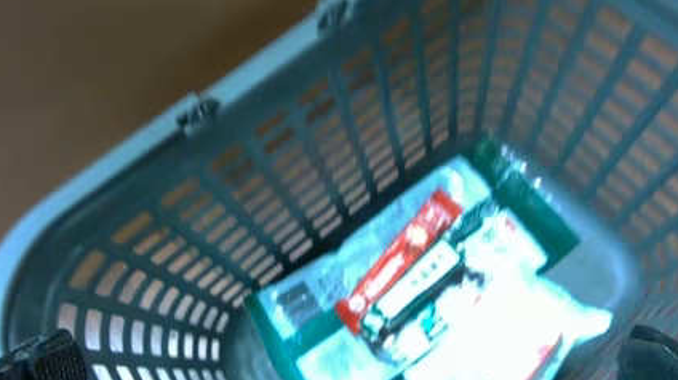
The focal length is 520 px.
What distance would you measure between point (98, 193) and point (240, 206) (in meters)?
0.101

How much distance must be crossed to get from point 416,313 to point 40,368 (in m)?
0.402

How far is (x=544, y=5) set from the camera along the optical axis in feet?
1.129

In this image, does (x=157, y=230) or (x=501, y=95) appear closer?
(x=157, y=230)

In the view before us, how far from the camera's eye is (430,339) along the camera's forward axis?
17.75 inches

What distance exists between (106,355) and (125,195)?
0.371ft

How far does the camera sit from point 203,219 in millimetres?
361

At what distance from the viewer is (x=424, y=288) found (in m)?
0.463

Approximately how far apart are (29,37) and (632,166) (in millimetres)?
430

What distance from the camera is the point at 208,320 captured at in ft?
1.498

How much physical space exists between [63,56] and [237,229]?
0.543 feet

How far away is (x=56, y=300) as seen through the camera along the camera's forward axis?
30.9 cm

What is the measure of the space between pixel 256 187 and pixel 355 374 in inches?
7.70

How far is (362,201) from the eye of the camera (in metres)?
0.467

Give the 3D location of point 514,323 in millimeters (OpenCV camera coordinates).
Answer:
(111, 84, 327)

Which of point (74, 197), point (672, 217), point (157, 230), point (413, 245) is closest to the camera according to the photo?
point (74, 197)

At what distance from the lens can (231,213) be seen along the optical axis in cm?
37.1

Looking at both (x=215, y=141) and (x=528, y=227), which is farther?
(x=528, y=227)

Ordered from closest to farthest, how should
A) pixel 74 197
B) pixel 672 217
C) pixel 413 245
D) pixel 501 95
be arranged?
pixel 74 197 → pixel 672 217 → pixel 501 95 → pixel 413 245

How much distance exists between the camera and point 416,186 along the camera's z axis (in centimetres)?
50.0

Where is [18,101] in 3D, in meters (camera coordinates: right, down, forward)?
(-0.214, -0.059, 0.349)

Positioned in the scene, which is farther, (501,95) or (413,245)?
(413,245)

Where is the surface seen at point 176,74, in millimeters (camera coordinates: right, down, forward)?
(-126, -90, 403)
